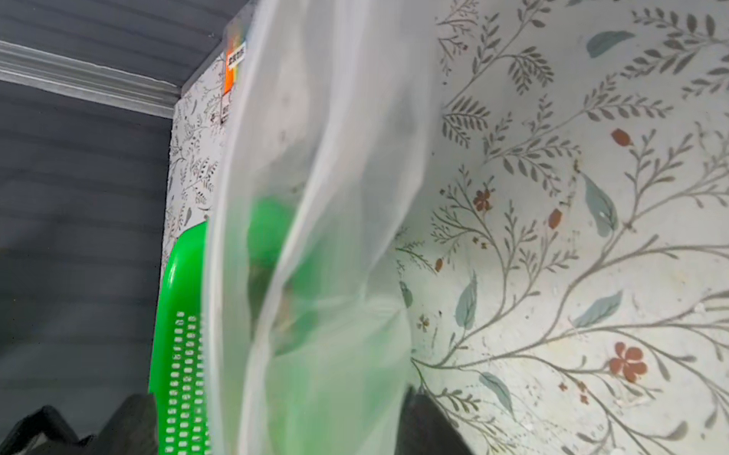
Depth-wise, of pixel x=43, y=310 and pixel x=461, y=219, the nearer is pixel x=461, y=219.
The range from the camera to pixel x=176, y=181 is 80.6 centimeters.
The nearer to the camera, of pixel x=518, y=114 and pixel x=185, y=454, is pixel x=518, y=114.
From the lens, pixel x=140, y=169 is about 85.9 centimeters away.
